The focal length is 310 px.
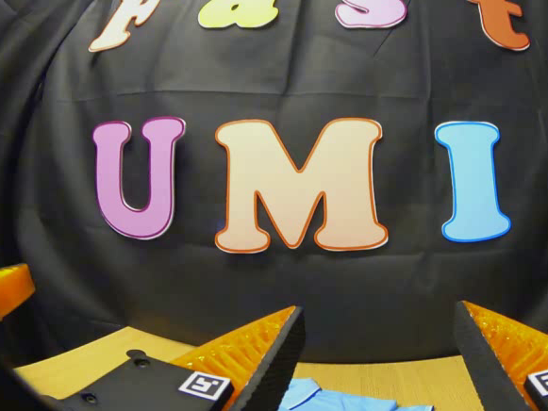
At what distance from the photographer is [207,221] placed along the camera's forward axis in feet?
2.149

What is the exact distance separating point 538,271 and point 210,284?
78.8cm

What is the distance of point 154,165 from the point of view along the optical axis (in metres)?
0.649

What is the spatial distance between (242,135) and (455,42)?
2.070 ft

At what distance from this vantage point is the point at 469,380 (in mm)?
437

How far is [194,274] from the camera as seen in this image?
68.0 centimetres

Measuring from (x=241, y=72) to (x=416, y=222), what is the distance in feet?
1.814

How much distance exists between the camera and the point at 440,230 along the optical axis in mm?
556

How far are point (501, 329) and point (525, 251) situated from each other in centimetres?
63.8

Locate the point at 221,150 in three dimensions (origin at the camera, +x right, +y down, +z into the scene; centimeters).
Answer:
(-12.0, -12.9, 64.3)

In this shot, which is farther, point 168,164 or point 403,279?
point 168,164

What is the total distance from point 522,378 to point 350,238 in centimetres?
53.9

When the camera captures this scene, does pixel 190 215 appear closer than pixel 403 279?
No

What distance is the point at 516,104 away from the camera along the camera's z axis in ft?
1.781

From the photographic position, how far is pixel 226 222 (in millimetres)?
640

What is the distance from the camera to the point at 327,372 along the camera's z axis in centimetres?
59.3

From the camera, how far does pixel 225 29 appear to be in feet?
2.167

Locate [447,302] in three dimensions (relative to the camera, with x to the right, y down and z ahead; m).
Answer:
(0.357, 0.256, 0.551)

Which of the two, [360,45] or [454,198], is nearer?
[454,198]

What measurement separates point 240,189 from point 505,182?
60.0cm

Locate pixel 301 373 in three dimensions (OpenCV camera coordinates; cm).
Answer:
(2.2, 43.9, 59.9)
